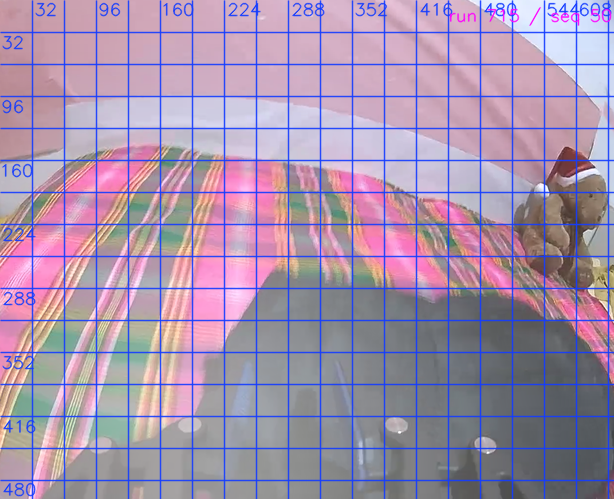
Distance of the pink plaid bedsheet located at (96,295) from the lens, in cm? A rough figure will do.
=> 26
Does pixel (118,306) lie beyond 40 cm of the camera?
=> No
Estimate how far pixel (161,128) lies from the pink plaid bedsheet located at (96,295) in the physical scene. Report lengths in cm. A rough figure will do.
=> 53
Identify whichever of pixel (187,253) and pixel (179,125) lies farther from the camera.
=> pixel (179,125)
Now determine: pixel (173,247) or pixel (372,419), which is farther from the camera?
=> pixel (173,247)
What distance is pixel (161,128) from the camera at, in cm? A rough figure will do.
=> 64
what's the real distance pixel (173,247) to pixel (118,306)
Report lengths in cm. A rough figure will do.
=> 12
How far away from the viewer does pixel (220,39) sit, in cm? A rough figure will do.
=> 55
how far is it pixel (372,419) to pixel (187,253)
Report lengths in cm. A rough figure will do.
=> 34
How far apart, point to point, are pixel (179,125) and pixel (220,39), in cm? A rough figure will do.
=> 23
